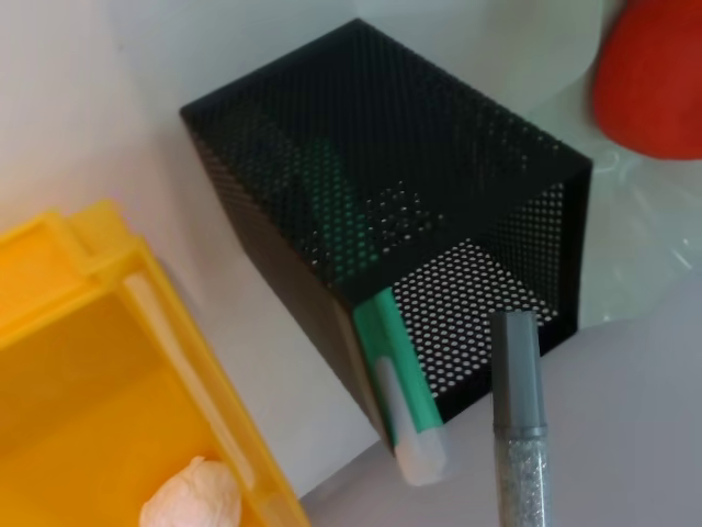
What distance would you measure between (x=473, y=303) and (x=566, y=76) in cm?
13.6

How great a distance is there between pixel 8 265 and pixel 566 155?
0.146 meters

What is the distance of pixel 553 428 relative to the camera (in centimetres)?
40.0

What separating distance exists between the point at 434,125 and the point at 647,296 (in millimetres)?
219

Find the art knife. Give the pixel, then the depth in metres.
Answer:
(398, 387), 0.193 metres

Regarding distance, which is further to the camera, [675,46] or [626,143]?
[626,143]

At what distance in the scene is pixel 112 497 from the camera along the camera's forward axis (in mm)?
297

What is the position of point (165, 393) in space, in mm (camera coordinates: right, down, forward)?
(-81, 54, 281)

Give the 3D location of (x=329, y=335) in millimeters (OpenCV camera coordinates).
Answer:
(-8, 19, 182)

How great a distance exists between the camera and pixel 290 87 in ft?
0.690

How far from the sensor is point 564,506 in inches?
14.59

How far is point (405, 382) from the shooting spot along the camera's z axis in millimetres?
194

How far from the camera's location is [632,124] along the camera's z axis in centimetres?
29.7

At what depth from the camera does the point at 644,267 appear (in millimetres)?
352

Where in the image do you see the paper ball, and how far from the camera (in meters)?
[192, 500], 0.288 meters

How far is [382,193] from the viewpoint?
16.8 cm

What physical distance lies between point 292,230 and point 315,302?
0.069ft

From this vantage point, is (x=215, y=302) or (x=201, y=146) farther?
(x=215, y=302)

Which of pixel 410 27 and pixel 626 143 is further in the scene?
pixel 626 143
